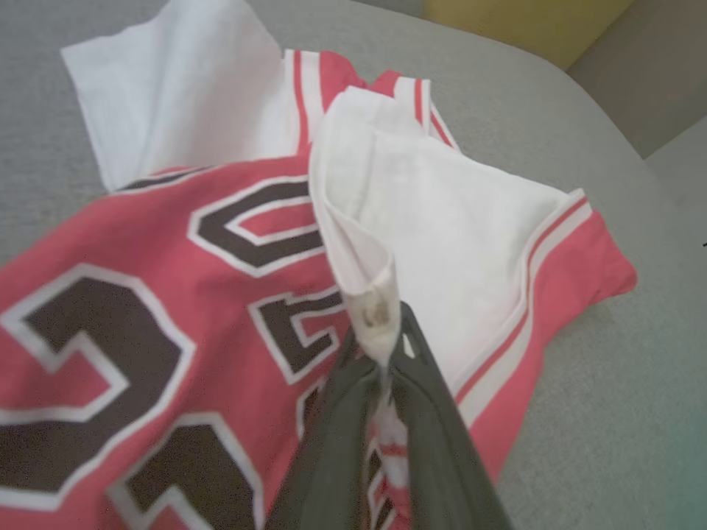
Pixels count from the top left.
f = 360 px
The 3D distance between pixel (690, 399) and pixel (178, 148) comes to 356 millimeters.
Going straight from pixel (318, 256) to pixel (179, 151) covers 57 millimeters.
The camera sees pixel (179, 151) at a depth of 122 millimeters.
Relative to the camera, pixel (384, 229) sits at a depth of 131 millimeters.
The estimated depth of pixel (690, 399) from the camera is 236 millimeters.
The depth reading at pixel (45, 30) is 156 millimeters.
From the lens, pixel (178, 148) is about 122 millimeters away.
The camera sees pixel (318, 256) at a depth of 117 millimeters.
